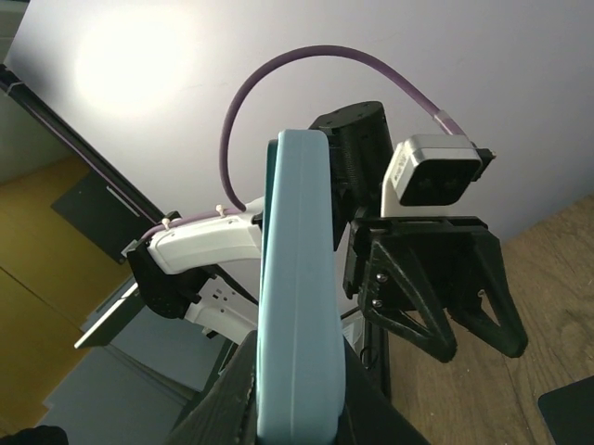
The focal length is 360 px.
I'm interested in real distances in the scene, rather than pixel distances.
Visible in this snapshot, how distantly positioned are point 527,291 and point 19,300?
374.0 centimetres

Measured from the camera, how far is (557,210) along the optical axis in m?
0.677

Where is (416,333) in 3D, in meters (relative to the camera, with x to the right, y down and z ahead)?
(0.071, 0.065, 0.211)

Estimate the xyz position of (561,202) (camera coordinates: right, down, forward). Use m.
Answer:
(0.497, -0.037, 0.668)

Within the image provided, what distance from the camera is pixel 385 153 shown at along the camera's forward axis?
11.73 inches

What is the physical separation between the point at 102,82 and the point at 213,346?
3.260 m

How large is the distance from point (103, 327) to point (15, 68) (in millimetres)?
624

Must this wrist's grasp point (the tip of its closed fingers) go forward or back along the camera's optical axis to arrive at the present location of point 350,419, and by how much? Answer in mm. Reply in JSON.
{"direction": "back", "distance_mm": 41}

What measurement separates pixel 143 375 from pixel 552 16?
145.53 inches

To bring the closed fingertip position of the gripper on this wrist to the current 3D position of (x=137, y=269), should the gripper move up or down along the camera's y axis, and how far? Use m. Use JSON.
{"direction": "down", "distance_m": 0.027}

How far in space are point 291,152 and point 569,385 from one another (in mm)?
474

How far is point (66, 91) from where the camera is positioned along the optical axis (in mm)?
740

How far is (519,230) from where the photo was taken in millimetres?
707

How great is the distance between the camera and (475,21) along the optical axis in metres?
0.564

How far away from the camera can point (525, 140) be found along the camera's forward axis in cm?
63.1

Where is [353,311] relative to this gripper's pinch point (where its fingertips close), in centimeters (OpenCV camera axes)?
(13.6, 17.7, 76.6)

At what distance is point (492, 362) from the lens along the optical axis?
491 mm

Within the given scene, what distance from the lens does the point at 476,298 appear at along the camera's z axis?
25.3 centimetres

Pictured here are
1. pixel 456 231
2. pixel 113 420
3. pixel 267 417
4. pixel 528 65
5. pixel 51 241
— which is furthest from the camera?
pixel 51 241

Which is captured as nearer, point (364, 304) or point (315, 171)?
point (315, 171)

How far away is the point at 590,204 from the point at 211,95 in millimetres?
678

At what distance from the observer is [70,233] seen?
3459 millimetres

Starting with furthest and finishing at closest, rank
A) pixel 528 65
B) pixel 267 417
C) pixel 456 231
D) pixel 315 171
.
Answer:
pixel 528 65 → pixel 456 231 → pixel 315 171 → pixel 267 417

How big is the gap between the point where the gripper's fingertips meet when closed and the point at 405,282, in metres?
0.136

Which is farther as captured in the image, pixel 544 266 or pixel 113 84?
pixel 113 84

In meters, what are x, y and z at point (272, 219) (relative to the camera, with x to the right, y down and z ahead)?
(-0.004, -0.001, 0.070)

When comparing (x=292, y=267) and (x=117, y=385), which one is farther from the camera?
(x=117, y=385)
